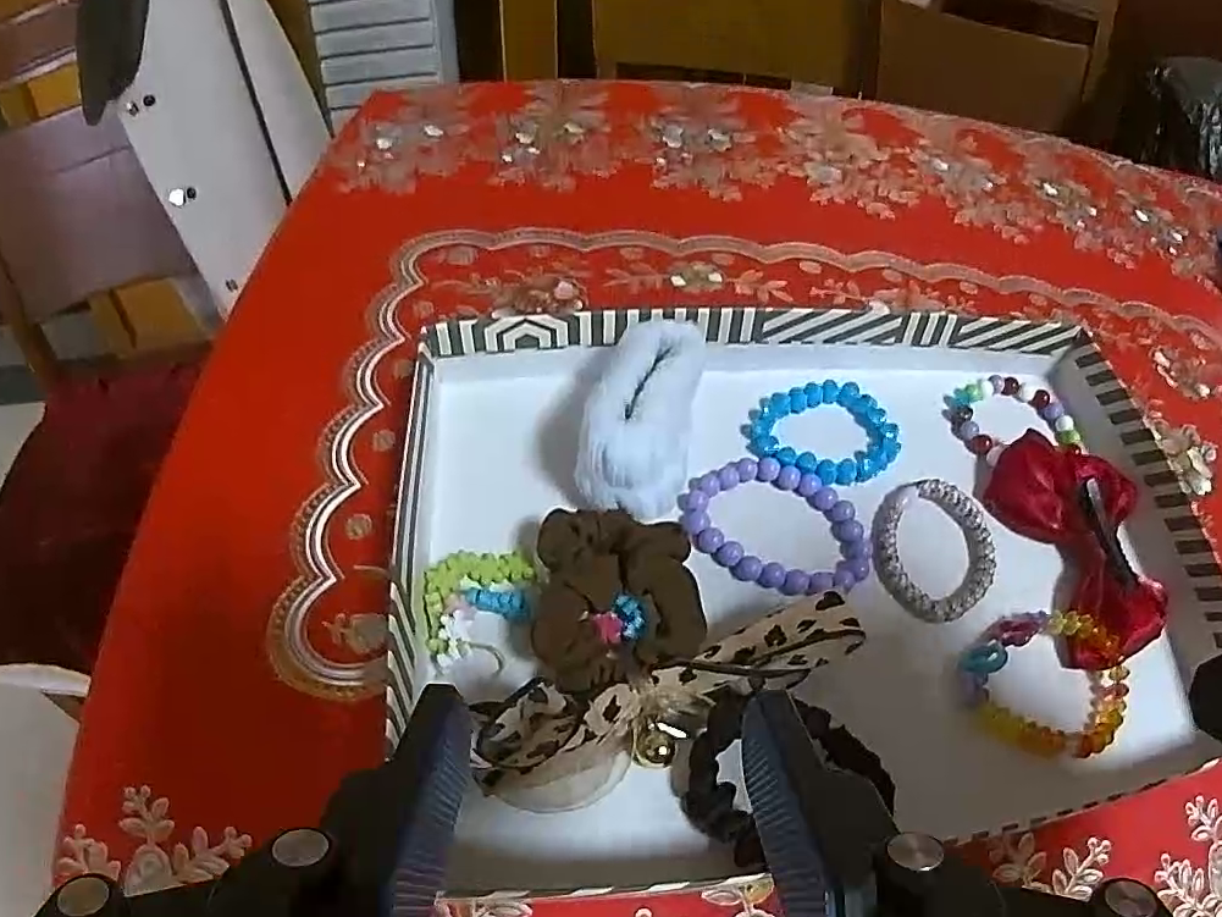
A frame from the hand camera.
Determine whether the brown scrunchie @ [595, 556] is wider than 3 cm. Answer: Yes.
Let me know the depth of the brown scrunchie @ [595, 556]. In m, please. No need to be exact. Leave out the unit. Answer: 0.25
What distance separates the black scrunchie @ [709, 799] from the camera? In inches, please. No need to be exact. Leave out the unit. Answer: 9
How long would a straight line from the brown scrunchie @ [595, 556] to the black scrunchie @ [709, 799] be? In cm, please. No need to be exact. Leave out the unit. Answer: 9
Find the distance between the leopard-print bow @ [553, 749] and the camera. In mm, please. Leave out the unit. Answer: 215
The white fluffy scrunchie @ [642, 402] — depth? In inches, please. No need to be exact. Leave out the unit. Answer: 10
